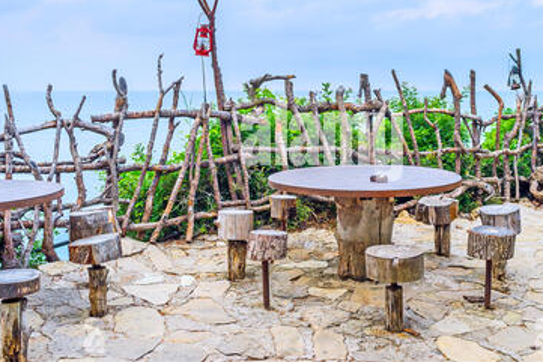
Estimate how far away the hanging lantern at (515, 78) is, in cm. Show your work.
Endpoints: (514, 65), (514, 90)
Physical size ≈ 32.2 cm
Size in the image = 90 − 65 = 25 px
Focal length ≈ 530 px
Depth = focal length × physical size / size in the image = 530 × 32.2 / 25 = 682.6 cm
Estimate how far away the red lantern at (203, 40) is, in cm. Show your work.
Endpoints: (203, 24), (203, 57)
Physical size ≈ 36.7 cm
Size in the image = 57 − 24 = 33 px
Depth = focal length × physical size / size in the image = 530 × 36.7 / 33 = 589.4 cm
